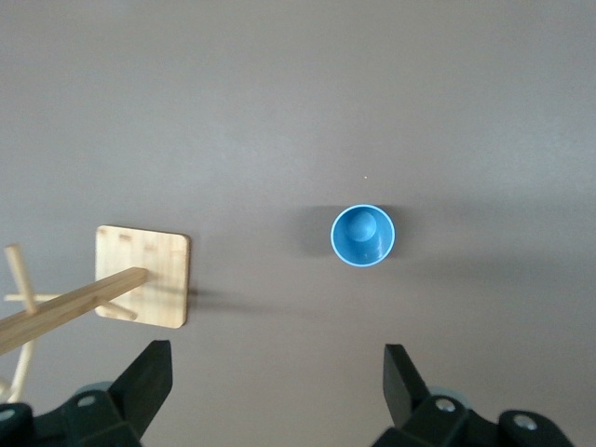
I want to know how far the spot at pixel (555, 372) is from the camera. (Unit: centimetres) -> The camera is 54.2 centimetres from the spot at pixel (555, 372).
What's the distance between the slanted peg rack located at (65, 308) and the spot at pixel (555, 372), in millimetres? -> 685 millimetres or so.
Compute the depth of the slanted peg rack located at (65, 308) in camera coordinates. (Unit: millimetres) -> About 422 millimetres from the camera.
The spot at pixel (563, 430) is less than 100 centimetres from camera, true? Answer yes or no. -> yes
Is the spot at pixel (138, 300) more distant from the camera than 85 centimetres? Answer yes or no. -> no
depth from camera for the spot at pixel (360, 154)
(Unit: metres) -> It's roughly 0.542 metres from the lens.
